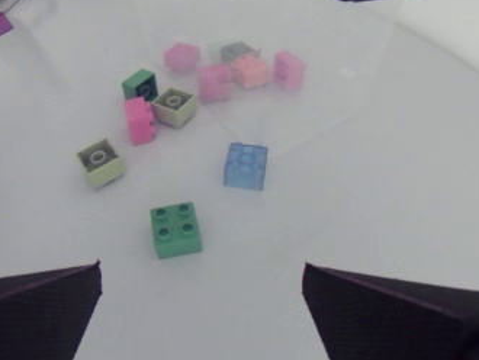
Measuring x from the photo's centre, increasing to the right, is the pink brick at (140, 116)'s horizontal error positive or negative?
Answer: negative
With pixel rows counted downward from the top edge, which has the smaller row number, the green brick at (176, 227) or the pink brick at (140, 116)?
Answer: the pink brick
